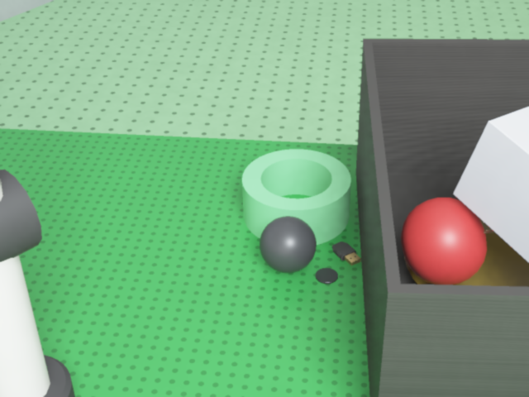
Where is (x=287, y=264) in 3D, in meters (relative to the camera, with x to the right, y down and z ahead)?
(0.022, 0.063, 0.799)

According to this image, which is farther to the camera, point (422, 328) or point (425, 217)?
point (425, 217)

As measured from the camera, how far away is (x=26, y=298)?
2.002 ft

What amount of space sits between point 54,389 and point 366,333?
27.6 centimetres

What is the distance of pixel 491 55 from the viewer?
870mm

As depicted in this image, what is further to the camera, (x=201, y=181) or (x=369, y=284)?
(x=201, y=181)

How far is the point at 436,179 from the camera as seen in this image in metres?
0.955

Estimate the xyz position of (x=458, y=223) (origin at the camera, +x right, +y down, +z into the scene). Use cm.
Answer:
(17.3, 2.3, 74.0)

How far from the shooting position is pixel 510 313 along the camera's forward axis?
556mm

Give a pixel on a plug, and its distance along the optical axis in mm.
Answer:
[345, 253], 841 mm

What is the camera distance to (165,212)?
3.005 ft

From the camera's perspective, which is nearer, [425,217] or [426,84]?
[425,217]

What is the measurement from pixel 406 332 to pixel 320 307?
0.222 meters

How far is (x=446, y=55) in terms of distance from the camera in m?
0.872

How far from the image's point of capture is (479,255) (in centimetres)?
74.9

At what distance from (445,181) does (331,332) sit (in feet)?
0.915

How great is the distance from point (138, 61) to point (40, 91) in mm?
373

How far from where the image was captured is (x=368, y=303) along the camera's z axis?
0.734 m
